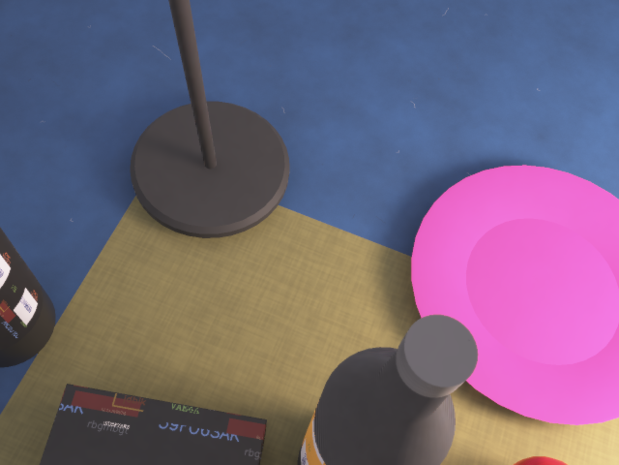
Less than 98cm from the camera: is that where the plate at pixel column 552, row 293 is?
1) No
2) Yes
2)

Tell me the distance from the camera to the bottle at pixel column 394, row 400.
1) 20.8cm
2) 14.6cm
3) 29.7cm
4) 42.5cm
3)

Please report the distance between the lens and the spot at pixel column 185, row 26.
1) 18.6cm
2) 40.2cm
2)

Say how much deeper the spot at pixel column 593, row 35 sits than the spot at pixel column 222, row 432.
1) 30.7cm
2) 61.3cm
1)

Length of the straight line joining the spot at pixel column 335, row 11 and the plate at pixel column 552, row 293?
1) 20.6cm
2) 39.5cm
2)

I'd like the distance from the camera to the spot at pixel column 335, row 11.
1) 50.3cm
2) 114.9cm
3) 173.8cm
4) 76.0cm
4)

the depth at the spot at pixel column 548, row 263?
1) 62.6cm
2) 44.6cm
1)

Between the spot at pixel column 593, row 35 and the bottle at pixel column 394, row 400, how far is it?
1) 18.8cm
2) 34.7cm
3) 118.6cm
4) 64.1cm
4)

